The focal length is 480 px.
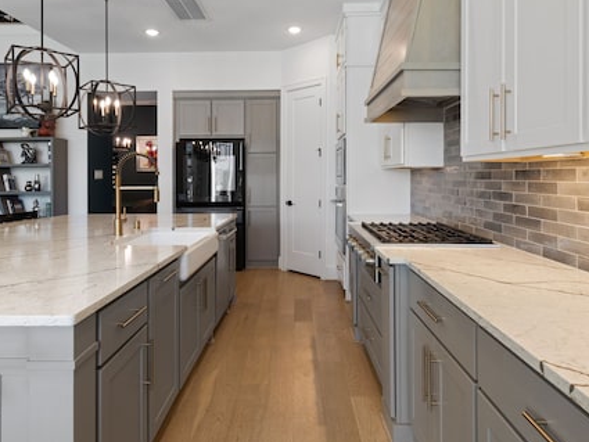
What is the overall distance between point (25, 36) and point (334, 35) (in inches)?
163

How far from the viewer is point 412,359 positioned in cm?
212

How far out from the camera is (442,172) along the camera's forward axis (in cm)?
350

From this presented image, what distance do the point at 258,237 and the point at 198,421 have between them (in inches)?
162

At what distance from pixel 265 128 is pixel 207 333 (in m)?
3.73

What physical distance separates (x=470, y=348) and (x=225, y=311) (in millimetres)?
2970

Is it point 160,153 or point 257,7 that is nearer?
point 257,7

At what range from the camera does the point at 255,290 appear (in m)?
5.29

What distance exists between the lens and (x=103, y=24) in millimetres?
5155

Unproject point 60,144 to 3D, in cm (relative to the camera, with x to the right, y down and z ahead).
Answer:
(-311, -102, 622)

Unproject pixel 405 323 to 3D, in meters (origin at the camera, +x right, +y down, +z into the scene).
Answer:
(0.49, 0.45, 2.19)

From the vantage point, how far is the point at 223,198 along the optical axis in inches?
249

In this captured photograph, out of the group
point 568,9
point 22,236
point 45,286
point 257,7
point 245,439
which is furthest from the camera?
point 257,7

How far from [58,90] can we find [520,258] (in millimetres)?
3215

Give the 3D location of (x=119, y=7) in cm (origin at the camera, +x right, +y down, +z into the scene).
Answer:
(-176, -215, 464)

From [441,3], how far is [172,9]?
3.38 meters

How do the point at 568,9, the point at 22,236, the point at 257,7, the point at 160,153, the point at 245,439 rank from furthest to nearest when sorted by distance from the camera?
1. the point at 160,153
2. the point at 257,7
3. the point at 22,236
4. the point at 245,439
5. the point at 568,9

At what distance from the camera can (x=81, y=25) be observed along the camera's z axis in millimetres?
5198

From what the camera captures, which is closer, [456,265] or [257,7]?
[456,265]

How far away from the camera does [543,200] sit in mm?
2100

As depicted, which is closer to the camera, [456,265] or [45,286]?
[45,286]

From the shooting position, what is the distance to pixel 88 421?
4.62 ft

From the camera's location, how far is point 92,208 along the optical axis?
657 centimetres
